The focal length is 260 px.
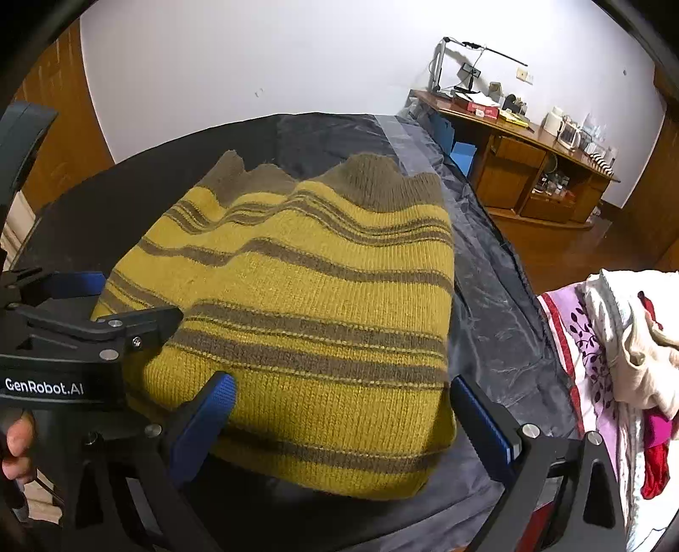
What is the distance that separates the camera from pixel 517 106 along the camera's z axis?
112.8 cm

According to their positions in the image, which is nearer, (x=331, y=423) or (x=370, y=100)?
(x=331, y=423)

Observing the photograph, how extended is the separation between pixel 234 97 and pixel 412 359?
5.281ft

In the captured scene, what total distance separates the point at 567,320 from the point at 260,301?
2.278 ft

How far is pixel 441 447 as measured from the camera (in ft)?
0.334

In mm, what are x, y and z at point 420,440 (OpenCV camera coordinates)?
(34, 66, 100)

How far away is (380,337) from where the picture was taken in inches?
4.96

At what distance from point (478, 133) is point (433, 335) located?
1.477 m

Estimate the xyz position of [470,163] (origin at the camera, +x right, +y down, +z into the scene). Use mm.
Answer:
(701, -709, 1191)

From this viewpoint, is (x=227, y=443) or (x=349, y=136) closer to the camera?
(x=227, y=443)

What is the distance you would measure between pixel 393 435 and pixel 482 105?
1595 millimetres

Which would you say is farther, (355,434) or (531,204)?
(531,204)

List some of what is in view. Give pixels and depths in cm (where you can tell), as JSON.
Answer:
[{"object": "sweater", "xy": [318, 297]}, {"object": "cluttered wooden desk", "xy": [531, 149], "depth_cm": 103.2}]

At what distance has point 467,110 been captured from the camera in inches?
40.62

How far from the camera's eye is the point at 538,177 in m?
1.145

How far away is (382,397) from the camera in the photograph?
0.359 ft

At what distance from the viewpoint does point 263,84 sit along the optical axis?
1.061m

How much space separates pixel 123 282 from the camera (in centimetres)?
14.0
